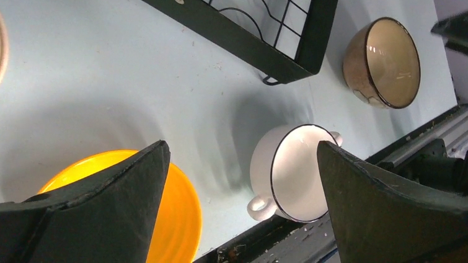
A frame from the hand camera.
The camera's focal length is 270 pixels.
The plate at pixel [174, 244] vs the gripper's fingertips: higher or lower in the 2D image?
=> lower
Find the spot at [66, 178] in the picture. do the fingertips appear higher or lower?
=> higher
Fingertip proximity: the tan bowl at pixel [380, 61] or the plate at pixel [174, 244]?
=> the plate
